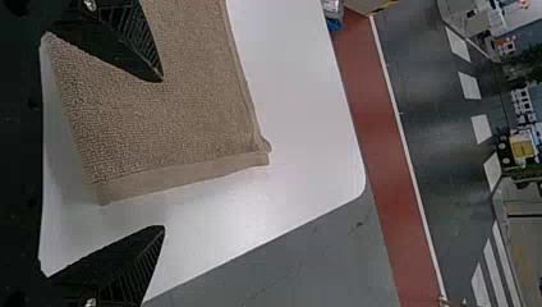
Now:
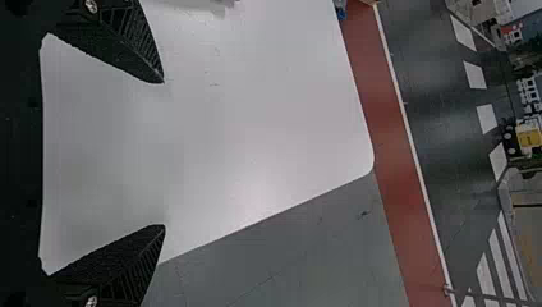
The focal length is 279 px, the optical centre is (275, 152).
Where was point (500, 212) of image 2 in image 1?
[495, 223]
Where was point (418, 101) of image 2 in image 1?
[413, 111]
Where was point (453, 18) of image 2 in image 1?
[448, 29]
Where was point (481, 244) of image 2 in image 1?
[476, 255]
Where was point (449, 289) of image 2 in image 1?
[444, 301]
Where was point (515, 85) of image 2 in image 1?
[509, 95]
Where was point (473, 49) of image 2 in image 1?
[468, 60]
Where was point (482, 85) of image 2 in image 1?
[477, 95]
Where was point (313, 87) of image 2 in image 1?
[303, 109]
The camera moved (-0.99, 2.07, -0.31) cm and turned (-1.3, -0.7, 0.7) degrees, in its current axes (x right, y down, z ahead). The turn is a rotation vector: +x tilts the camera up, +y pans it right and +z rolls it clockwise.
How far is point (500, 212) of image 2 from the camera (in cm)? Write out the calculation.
Same point in image 1: (495, 223)
Lens distortion: small
With the camera's turn undone = (495, 223) rotated by (1.3, 0.7, -0.7) degrees = (500, 214)
Parallax in y = 214 − 212 = 2 px, too small to triangulate
Depth ≈ 476.8 cm
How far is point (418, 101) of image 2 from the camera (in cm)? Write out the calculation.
Same point in image 1: (413, 111)
Lens distortion: small
With the camera's turn undone = (413, 111) rotated by (1.3, 0.7, -0.7) degrees = (417, 103)
Parallax in y = 103 − 101 = 2 px, too small to triangulate
Depth ≈ 310.8 cm
